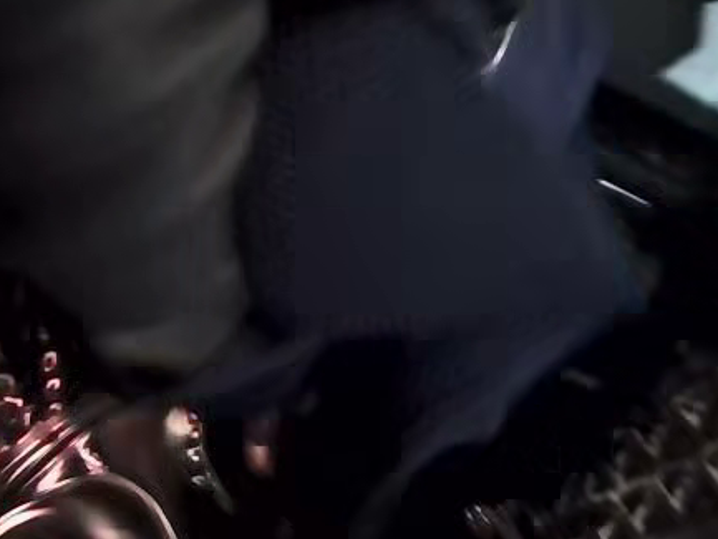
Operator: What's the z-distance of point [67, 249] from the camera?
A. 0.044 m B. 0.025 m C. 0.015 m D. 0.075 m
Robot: D.
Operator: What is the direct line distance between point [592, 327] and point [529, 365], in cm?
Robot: 1.8 cm
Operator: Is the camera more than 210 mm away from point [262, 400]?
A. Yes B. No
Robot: B.
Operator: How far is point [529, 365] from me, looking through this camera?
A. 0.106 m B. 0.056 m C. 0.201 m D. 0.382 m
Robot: A.
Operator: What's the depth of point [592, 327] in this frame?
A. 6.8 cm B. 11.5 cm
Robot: B.
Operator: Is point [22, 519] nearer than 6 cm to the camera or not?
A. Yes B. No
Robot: B.
